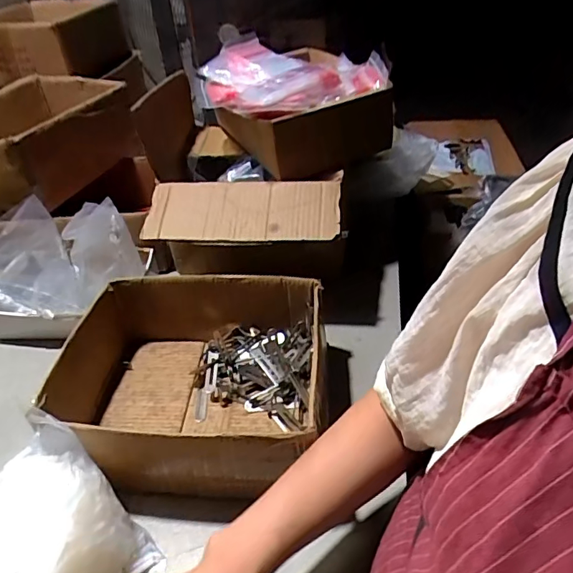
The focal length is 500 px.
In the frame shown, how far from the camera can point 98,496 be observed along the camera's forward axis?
49.5 centimetres

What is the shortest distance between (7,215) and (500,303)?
0.843m

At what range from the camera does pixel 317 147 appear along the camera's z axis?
78.6cm

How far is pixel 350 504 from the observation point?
1.439 feet

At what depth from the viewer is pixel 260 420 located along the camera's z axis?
0.648m

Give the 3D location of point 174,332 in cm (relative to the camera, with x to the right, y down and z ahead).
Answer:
(-17.1, 7.1, 75.5)

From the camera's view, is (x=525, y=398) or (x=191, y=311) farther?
(x=191, y=311)

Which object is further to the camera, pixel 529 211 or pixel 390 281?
pixel 390 281

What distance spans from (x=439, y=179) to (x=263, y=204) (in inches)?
30.72

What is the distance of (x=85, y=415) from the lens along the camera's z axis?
0.649 m

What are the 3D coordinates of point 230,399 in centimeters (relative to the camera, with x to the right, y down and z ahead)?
(-7.6, 15.4, 67.7)

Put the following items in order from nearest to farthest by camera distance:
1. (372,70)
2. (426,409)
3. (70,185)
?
(426,409) → (372,70) → (70,185)

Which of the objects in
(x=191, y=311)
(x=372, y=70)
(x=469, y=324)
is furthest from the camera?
(x=372, y=70)

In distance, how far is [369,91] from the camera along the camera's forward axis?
79.9 centimetres

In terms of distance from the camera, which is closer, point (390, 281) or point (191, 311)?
point (191, 311)

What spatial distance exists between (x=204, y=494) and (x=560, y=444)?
450mm

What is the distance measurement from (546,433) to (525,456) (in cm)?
1.6

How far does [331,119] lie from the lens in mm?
784

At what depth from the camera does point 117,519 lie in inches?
19.91

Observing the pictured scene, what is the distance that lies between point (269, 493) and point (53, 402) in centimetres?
29.7

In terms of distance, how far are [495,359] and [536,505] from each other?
0.083m

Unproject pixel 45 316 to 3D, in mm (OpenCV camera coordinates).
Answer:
(-379, 47, 779)

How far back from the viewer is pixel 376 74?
0.819 metres
